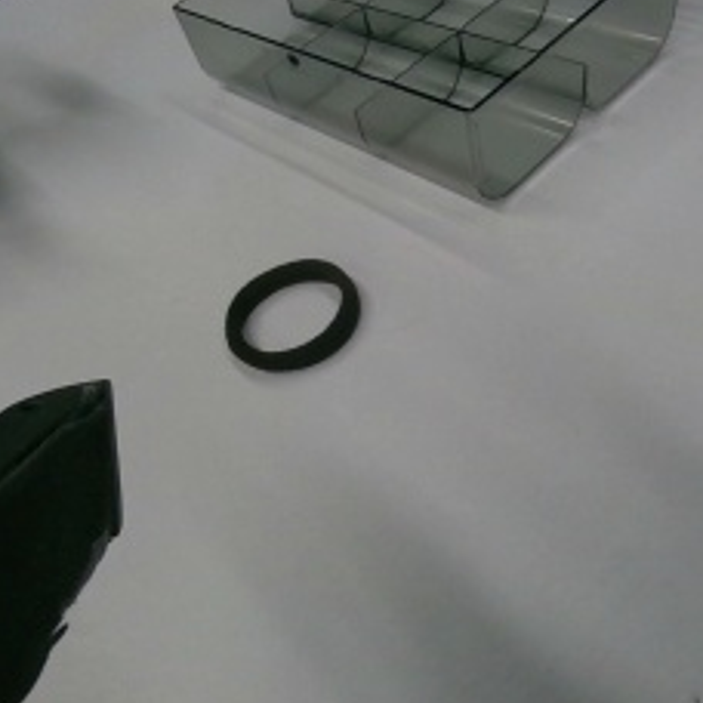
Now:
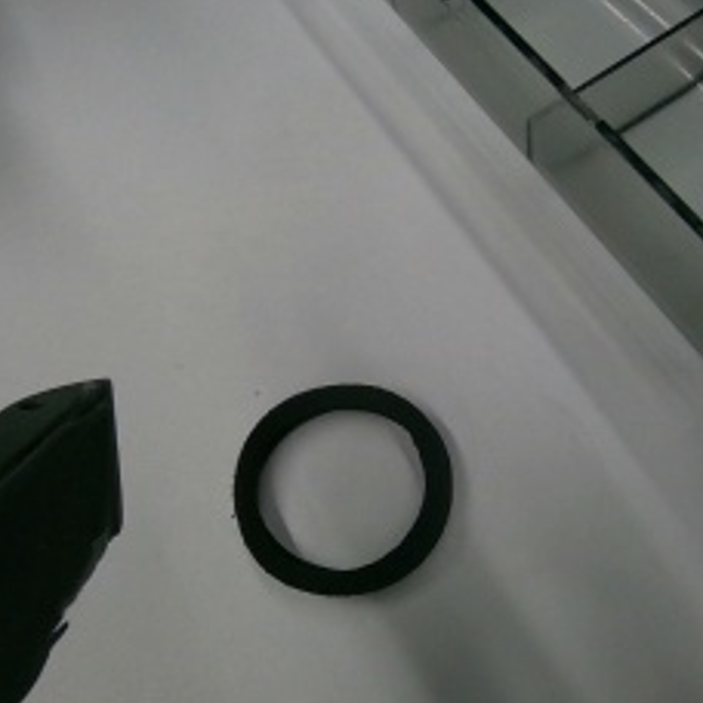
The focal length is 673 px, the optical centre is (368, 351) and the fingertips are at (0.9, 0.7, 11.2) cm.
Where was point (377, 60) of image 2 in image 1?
[271, 135]
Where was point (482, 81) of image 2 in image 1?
[331, 112]
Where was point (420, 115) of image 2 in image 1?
[302, 151]
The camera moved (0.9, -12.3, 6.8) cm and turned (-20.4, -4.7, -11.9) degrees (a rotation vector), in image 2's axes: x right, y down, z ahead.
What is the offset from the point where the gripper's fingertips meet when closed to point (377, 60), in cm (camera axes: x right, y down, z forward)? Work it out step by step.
Match in image 1: (271, 135)
Lens distortion: small
With the camera's turn undone = (271, 135) rotated by (20.4, 4.7, 11.9) degrees = (397, -188)
Disparity in y = -188 - 60 = -248 px
Pixels from centre = -188 - 351 = -539 px
Depth = (focal length · move down - pixels from centre · move ahead) / disparity = (673 · (-12.3) - (-539) · 6.8) / (-248) = (-8277.9 - (-3665.2)) / (-248) = -4612.7 / (-248) = 18.6 cm
Right of the camera = (x - centre x) · depth / focal length = (377 - 368) · 18.6 / 673 = 0.2 cm
Down from the camera = (y - centre y) · depth / focal length = (60 - 351) · 18.6 / 673 = -8.0 cm
Offset = (right, down, depth) - fingertips = (0.2, -8.0, 18.6) - (0.9, 0.7, 11.2) = (-0.7, -8.7, 7.4) cm
Between the fingers? no
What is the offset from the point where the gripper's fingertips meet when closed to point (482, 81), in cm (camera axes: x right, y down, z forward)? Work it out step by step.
Match in image 1: (331, 112)
Lens distortion: small
With the camera's turn undone = (331, 112) rotated by (20.4, 4.7, 11.9) degrees = (475, -209)
Disparity in y = -209 - 81 = -290 px
Pixels from centre = -209 - 351 = -560 px
Depth = (focal length · move down - pixels from centre · move ahead) / disparity = (673 · (-12.3) - (-560) · 6.8) / (-290) = (-8277.9 - (-3808)) / (-290) = -4469.9 / (-290) = 15.4 cm
Right of the camera = (x - centre x) · depth / focal length = (482 - 368) · 15.4 / 673 = 2.6 cm
Down from the camera = (y - centre y) · depth / focal length = (81 - 351) · 15.4 / 673 = -6.2 cm
Offset = (right, down, depth) - fingertips = (2.6, -6.2, 15.4) - (0.9, 0.7, 11.2) = (1.7, -6.9, 4.2) cm
Between the fingers? no
